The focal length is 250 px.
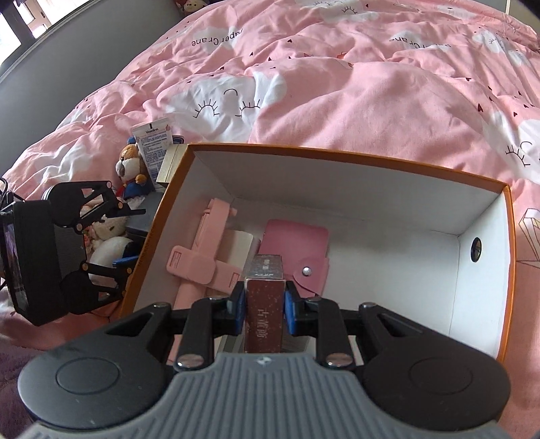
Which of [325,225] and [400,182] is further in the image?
[325,225]

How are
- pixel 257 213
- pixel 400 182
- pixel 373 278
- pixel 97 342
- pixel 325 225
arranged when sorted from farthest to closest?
pixel 257 213
pixel 325 225
pixel 373 278
pixel 400 182
pixel 97 342

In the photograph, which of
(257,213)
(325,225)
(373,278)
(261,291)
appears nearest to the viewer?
(261,291)

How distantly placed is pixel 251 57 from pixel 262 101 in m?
0.217

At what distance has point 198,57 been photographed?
57.1 cm

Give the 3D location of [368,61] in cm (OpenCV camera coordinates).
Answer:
(20.0, -32.4, 38.7)

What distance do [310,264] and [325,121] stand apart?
17.8 centimetres

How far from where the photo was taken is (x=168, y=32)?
783 millimetres

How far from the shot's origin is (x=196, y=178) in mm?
258

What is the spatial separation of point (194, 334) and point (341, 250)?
0.224 meters

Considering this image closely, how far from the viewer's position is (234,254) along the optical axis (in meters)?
0.270

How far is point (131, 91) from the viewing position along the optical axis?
47.9 centimetres

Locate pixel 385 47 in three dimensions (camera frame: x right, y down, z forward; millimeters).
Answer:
(259, -386, 396)

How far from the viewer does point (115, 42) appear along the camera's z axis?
3.717 feet

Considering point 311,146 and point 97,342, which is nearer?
point 97,342

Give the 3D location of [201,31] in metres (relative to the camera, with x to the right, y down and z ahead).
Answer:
(-0.189, -0.579, 0.567)

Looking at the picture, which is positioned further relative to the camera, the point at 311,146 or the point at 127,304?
the point at 311,146

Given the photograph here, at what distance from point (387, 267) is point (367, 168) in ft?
0.388

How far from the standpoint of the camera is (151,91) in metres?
0.489

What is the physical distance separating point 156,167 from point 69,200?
168mm

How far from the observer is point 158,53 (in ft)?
1.959

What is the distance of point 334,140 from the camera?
0.877ft

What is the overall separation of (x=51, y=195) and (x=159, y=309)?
0.622 ft
